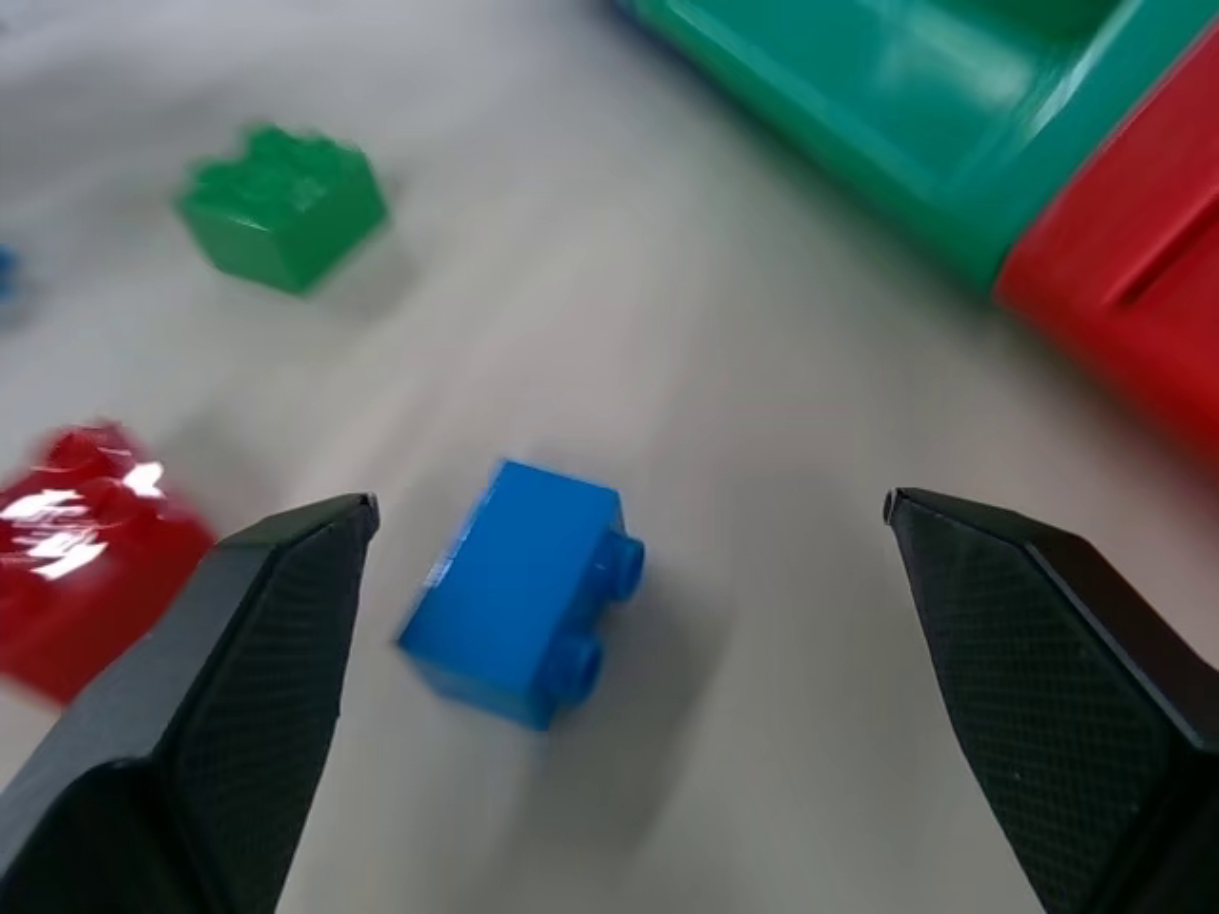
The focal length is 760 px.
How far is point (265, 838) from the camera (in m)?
0.066
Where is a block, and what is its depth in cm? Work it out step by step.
Location: (519, 593)
Opposite edges: (476, 707), (575, 478)
Apparent size = √((575 - 476)² + (707 - 478)²) = 249 px
Physical size ≈ 3.5 cm
Distance from the camera = focal length · physical size / apparent size = 760 · 3.5 / 249 = 10.7 cm
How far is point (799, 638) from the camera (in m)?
0.106
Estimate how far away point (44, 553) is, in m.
0.105
